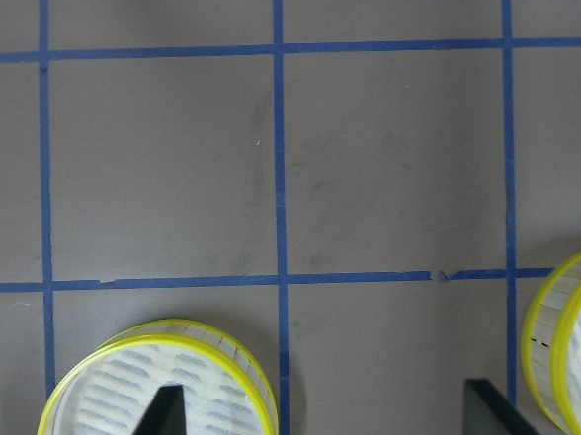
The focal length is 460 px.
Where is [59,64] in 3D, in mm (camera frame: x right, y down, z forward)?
(-239, -159, 474)

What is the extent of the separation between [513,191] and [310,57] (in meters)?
0.253

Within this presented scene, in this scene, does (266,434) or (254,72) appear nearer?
(266,434)

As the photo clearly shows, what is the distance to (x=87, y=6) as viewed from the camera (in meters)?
0.473

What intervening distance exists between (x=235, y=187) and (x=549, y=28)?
0.367m

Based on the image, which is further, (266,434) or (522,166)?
(522,166)

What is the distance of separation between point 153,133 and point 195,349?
0.223 m

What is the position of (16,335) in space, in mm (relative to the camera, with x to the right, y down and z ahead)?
(-288, 125, 476)

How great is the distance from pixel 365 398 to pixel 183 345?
0.660 feet

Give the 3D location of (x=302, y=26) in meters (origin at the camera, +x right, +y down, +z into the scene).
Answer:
(0.013, -0.198, 0.474)

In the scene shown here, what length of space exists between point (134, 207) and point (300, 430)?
11.49 inches

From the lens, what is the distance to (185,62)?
0.474 m

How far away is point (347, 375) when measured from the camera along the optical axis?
47.8cm

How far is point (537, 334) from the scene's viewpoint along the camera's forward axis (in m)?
0.457

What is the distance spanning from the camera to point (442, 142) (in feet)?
1.561

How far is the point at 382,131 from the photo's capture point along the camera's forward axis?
1.560ft

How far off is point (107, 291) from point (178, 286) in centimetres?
7.5

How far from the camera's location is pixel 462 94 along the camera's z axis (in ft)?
1.559

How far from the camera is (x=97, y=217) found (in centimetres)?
47.5

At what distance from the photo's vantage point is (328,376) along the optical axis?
478 mm
